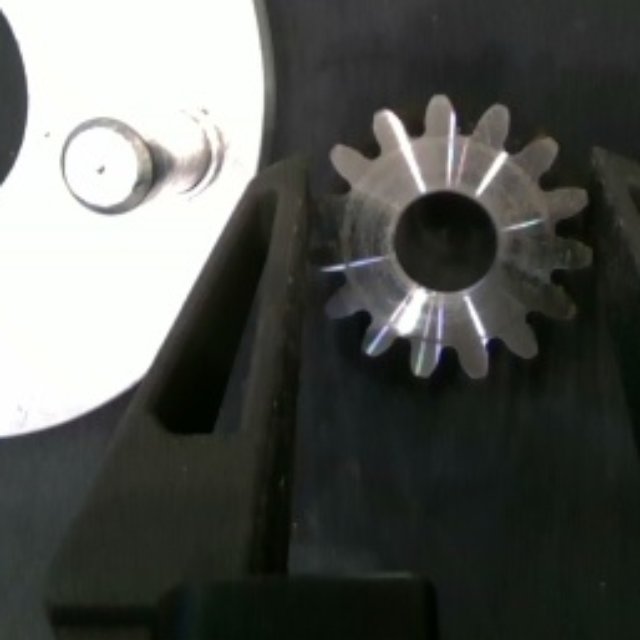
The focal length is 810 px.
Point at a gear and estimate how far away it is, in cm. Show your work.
Pixel: (451, 205)
Edges: (338, 232), (577, 242)
Apparent span = sqrt((577 - 338)^2 + (242 - 232)^2) = 239 px
True span: about 3.5 cm
Depth = focal length * true span / apparent span = 810 * 3.5 / 239 = 11.9 cm
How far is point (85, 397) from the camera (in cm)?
15.3
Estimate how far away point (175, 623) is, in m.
0.061
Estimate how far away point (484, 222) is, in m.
0.124
